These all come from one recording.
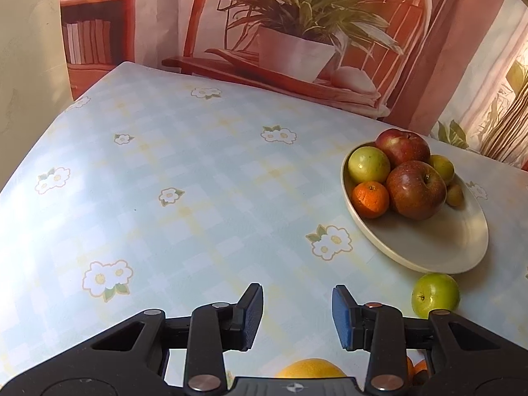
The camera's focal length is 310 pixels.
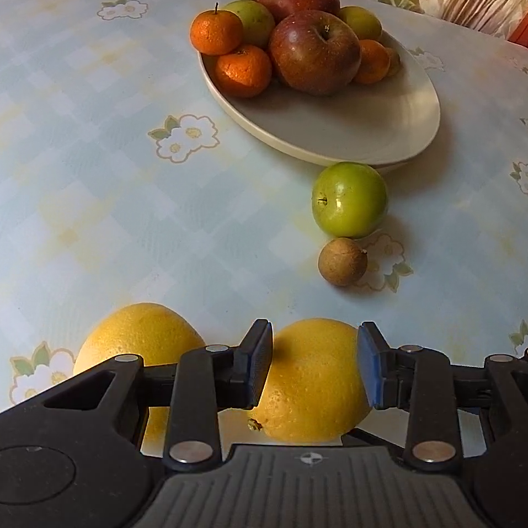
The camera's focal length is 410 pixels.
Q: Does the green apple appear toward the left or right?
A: right
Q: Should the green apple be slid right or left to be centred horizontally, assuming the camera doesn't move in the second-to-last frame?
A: left
